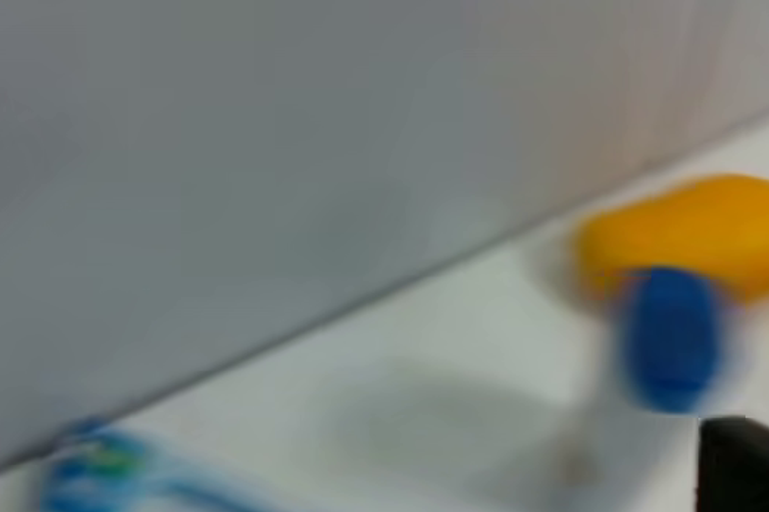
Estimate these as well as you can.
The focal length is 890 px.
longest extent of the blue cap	0.051 meters
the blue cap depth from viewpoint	0.306 meters
